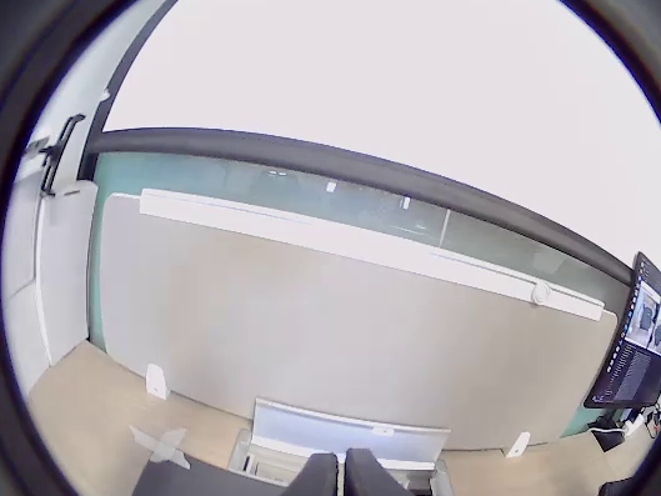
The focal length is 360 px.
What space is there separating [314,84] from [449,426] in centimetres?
55.5

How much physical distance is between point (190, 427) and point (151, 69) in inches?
23.84

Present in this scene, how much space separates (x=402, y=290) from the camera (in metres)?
0.444

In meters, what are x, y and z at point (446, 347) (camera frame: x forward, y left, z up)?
(0.457, -0.160, -0.137)

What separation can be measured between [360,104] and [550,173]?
29.5 centimetres

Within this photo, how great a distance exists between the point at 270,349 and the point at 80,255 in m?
0.446

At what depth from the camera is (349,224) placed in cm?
46.5

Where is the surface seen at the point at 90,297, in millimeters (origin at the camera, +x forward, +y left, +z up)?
(536, 520, -88)

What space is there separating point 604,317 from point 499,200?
340mm

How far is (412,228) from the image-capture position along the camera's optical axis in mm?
461

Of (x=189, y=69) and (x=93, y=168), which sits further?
(x=93, y=168)

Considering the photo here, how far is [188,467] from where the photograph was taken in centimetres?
34.8

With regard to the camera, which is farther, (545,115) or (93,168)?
(93,168)

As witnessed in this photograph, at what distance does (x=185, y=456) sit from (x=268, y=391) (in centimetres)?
18.9

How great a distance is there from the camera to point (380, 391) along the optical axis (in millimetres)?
475

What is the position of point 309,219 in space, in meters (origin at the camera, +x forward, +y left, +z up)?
(0.437, 0.026, 0.035)

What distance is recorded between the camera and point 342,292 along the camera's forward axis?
0.449m

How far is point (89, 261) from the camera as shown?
52.0 centimetres

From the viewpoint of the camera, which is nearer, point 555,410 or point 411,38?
point 411,38

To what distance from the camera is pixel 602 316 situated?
1.435 feet

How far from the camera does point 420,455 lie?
0.474 metres
